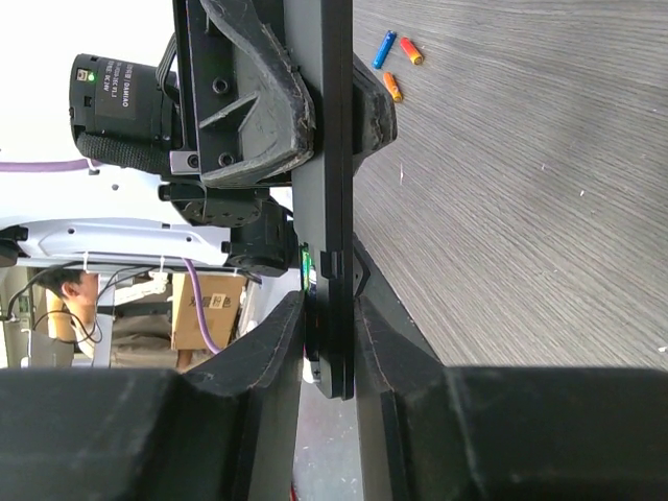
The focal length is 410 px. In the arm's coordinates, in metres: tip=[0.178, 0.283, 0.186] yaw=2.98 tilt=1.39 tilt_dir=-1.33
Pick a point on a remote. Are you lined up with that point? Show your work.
Remote: at (336, 157)
Going straight down, the gripper lands at: (614, 318)
Offset right in the picture ~ 0.045 m (as if seen from straight overhead; perspective puts the point's pixel left of the landing spot)
Offset up in the picture ~ 0.033 m
Picture right, in the arm's axes = (cos(yaw), sin(yaw)) = (cos(2.98), sin(2.98)) = (-0.987, 0.161)
Picture up, in the arm's axes = (-sin(yaw), cos(yaw)) = (-0.161, -0.987)
Move = offset right * picture right + offset up * picture up = 0.045 * (-0.987, 0.161) + 0.033 * (-0.161, -0.987) = (-0.050, -0.025) m
New position = tip + move = (0.178, 0.283) + (-0.050, -0.025) = (0.128, 0.258) m
Length of the move = sqrt((-0.050)**2 + (-0.025)**2) = 0.056 m
Lined up (within 0.02 m)? 0.056 >= 0.02, so no
